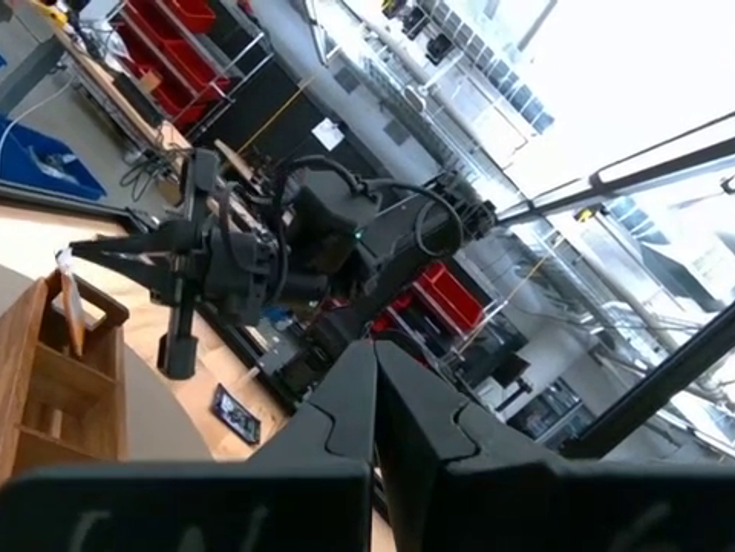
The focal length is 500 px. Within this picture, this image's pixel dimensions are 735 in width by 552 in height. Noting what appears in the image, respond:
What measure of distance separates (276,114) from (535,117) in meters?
2.176

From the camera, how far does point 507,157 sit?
4286 mm

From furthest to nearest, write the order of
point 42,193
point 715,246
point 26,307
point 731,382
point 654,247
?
1. point 731,382
2. point 654,247
3. point 715,246
4. point 42,193
5. point 26,307

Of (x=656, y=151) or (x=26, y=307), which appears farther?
(x=656, y=151)

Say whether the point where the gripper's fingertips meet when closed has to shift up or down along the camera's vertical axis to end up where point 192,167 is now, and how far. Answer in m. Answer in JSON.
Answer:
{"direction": "up", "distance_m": 0.106}

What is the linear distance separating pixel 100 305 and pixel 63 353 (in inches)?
2.81

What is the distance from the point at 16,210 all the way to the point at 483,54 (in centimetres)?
409.8

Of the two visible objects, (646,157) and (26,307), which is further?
(646,157)

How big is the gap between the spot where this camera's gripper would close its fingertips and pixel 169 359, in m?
0.301

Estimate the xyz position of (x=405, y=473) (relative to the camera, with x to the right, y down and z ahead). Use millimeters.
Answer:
(6, 30, 76)

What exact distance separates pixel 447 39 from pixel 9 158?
3462 millimetres

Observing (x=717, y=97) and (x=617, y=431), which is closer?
(x=617, y=431)

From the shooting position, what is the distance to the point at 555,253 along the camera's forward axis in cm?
434.8

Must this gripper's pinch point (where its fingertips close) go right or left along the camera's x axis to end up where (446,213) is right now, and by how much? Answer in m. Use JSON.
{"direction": "right", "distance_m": 0.088}

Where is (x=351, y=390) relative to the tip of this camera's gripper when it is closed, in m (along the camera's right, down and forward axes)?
(-0.004, -0.002, -0.031)

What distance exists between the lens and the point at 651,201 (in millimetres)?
3731

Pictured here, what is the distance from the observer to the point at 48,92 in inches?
130.51

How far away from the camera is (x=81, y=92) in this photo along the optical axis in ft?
12.163

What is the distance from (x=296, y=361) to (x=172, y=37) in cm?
451.8

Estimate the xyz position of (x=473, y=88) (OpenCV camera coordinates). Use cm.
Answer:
(88.7, -158.4, 427.0)

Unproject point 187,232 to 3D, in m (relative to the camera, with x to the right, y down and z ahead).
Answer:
(-0.138, -0.033, 0.370)

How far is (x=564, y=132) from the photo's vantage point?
3.984 metres

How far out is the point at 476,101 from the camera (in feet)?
14.079

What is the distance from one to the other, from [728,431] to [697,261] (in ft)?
5.273

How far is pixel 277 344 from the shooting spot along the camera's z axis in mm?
847

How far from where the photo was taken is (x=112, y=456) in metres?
0.297

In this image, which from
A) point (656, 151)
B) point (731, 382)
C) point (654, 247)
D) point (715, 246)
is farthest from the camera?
point (731, 382)
